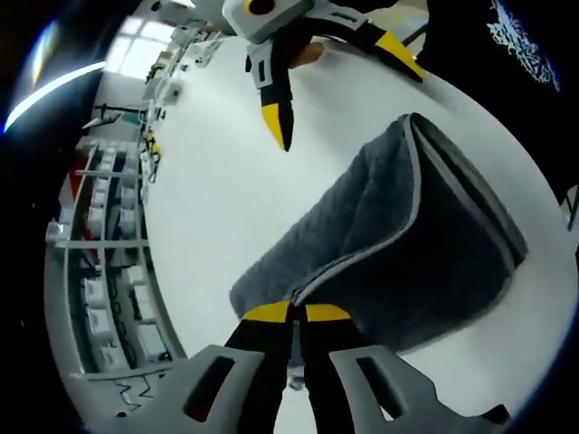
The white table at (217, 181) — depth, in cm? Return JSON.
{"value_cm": 36.3}

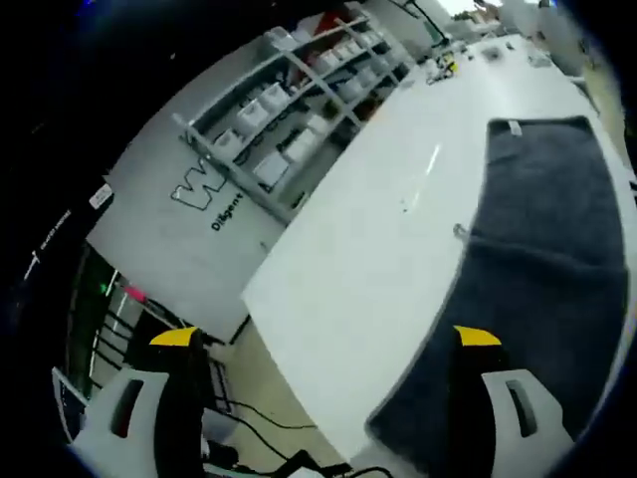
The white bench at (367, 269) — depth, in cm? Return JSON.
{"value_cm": 45.2}

